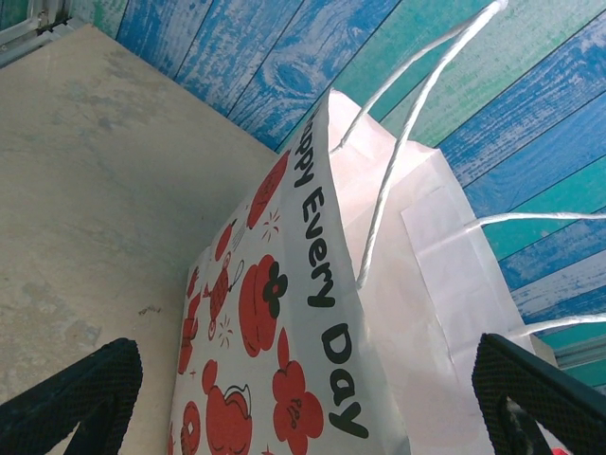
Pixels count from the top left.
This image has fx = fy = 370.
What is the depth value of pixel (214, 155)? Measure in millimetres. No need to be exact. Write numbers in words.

five hundred nineteen millimetres

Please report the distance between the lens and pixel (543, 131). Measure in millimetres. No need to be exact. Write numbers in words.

five hundred thirty-seven millimetres

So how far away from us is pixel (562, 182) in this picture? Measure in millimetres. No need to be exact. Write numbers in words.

five hundred eighty-seven millimetres

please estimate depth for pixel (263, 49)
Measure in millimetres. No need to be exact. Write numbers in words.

five hundred nineteen millimetres

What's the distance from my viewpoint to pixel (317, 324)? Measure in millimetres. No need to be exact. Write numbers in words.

one hundred sixty-three millimetres

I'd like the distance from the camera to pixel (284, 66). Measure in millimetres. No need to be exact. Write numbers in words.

five hundred thirty-one millimetres

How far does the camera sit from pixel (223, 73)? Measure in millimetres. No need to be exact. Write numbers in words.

five hundred fifty millimetres

